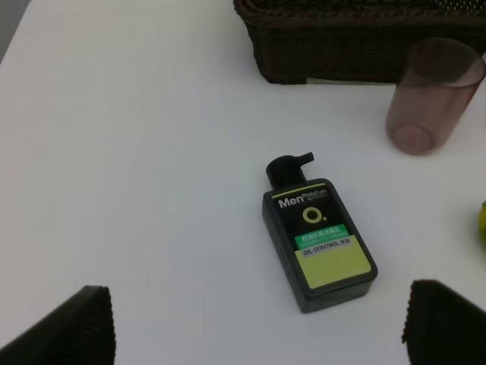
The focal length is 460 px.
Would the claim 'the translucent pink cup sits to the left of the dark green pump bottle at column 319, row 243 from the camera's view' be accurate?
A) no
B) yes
A
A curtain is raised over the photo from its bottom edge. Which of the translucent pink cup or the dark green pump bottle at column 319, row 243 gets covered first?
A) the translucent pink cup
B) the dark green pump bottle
B
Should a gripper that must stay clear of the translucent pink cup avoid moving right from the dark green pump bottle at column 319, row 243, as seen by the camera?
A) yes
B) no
A
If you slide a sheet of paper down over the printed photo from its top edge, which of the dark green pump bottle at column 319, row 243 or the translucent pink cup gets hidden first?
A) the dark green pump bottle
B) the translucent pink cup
B
